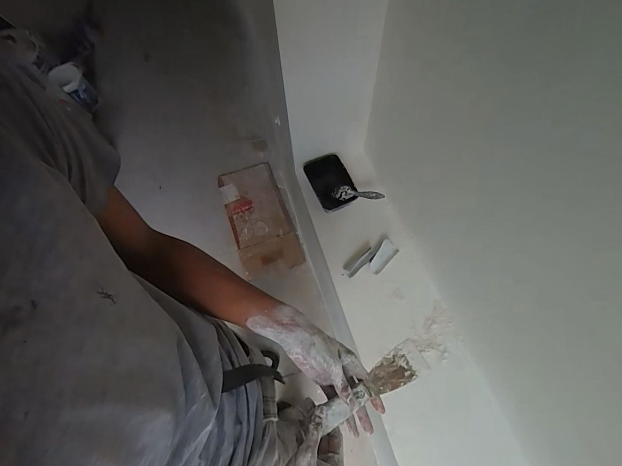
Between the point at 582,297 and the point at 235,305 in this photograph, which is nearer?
the point at 235,305

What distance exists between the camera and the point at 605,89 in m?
0.564

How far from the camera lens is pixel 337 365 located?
0.431 metres

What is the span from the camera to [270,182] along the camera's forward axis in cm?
171.6

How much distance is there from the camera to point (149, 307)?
304 millimetres

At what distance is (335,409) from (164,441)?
0.224 meters

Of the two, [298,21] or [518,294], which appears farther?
[518,294]

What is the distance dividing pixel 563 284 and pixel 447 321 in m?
0.311

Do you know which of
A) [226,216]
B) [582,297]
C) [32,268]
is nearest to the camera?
[32,268]

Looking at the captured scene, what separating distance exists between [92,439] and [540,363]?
968mm

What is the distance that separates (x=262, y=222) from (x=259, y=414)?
122.2 cm

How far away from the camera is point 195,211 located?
1.683 meters

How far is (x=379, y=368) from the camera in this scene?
45.9cm

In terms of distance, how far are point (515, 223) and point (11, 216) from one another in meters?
1.023

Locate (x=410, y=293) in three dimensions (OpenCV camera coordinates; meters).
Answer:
(0.275, 0.168, 0.876)

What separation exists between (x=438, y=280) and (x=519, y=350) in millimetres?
266

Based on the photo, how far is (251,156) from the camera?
193.2cm

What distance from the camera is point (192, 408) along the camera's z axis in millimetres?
346

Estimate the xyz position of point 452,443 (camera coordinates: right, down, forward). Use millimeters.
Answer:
(343, 511, 767)

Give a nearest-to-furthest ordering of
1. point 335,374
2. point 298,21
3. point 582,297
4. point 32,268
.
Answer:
point 32,268 → point 335,374 → point 298,21 → point 582,297

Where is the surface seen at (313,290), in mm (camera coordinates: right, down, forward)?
(11, 267, 1471)

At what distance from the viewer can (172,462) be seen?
318 mm

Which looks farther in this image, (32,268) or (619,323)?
(619,323)
